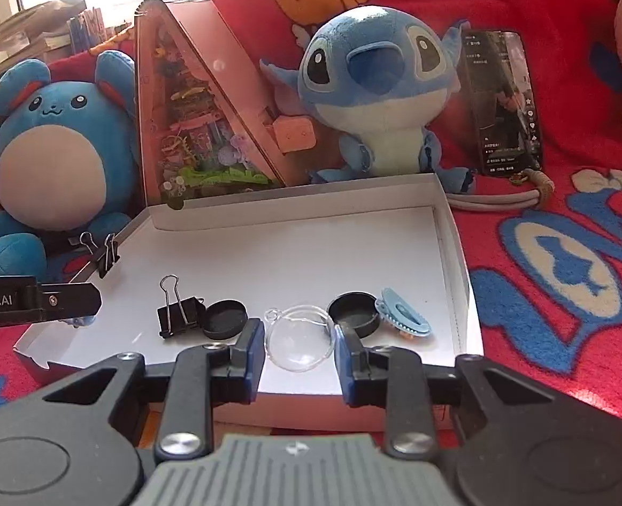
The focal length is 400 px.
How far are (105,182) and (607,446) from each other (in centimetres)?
45.5

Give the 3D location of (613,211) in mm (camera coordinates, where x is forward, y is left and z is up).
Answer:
(286, -276, 33)

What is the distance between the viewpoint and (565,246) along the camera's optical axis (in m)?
0.267

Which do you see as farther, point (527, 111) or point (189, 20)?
point (527, 111)

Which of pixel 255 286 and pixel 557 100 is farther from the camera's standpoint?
pixel 557 100

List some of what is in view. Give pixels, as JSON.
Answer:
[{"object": "clear dome", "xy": [298, 337]}]

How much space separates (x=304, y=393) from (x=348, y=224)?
0.206 metres

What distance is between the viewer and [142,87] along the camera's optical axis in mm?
348

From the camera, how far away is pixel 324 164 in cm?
40.0

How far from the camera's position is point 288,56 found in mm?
418

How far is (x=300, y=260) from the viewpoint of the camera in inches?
12.77

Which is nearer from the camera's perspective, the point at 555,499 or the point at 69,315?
the point at 555,499

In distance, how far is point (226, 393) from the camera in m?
0.096

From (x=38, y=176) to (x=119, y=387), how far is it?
399 mm

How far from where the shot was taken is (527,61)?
362 millimetres

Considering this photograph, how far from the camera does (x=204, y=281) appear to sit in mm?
325

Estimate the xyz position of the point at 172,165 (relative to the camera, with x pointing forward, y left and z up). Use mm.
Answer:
(410, 151, 95)

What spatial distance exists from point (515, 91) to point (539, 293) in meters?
0.255
